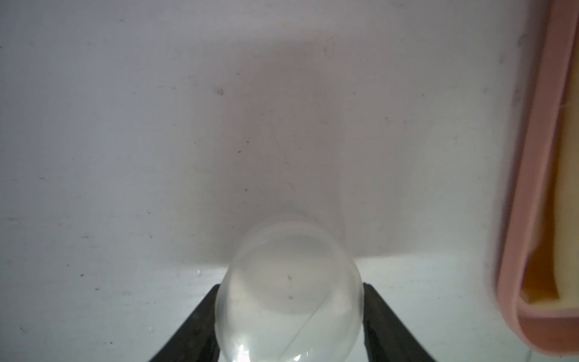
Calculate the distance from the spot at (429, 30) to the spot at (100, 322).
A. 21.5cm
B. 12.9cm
A.
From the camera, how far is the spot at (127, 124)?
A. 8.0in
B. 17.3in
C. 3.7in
C.
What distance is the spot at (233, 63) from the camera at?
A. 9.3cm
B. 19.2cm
A.
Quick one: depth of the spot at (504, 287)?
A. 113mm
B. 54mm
A.
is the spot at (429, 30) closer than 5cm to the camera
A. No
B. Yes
A.
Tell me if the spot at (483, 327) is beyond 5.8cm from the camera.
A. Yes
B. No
A.
